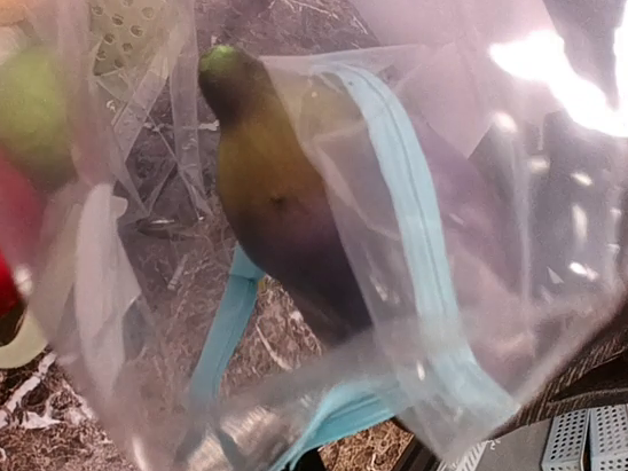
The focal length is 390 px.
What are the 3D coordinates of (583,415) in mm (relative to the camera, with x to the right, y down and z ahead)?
(534, 340, 587)

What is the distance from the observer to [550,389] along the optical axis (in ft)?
0.266

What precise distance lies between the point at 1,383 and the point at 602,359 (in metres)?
0.236

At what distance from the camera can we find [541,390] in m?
0.081

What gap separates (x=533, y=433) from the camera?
55.6 cm

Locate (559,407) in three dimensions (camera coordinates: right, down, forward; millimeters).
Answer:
(70, 47, 89)

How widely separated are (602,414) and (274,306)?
2.334 ft

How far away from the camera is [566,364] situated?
78 mm

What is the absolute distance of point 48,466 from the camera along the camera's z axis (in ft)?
0.458

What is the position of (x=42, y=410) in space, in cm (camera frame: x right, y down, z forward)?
(-13.4, 8.7, 14.9)

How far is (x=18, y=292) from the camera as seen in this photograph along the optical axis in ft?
0.398

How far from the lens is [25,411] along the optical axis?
14.3cm

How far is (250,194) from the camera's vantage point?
0.076m

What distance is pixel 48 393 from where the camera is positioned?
0.155 metres
